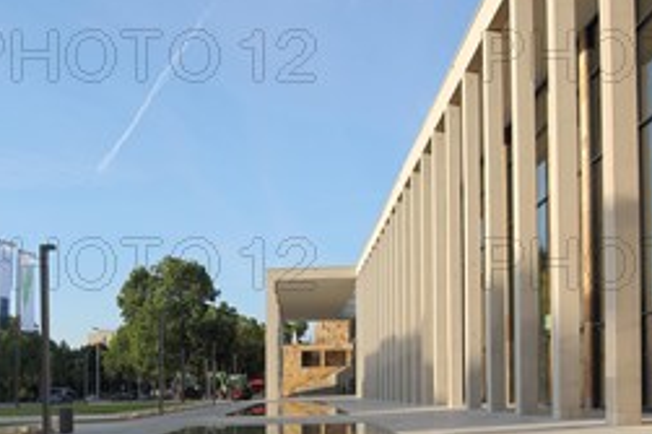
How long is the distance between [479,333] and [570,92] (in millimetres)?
13138

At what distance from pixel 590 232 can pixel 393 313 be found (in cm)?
2692

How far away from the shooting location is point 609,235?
22373 mm

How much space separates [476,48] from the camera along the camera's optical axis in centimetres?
3632

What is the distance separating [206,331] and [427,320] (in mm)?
30051

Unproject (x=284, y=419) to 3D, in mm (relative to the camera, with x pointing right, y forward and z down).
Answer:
(-1461, 37013, 7171)

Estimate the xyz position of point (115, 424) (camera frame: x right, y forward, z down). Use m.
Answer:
(-6.80, 33.34, 6.71)

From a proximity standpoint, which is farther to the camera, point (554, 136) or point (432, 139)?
point (432, 139)

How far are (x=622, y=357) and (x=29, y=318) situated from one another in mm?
28677

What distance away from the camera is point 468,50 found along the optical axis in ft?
123

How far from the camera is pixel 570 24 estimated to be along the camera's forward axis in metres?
26.4

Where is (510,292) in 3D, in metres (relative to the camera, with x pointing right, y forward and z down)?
(6.42, 37.94, 2.70)

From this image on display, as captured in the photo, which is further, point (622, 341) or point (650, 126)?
point (650, 126)

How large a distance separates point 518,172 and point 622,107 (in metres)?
7.22

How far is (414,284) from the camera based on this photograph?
51.4m

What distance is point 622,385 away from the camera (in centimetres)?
2227

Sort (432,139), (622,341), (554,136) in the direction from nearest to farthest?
(622,341), (554,136), (432,139)

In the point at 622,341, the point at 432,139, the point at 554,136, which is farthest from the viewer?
the point at 432,139

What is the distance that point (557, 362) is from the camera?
25843 mm

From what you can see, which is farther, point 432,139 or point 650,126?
point 432,139

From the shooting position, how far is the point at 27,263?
144 feet

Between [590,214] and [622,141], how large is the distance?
10814mm

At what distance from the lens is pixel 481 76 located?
38023mm
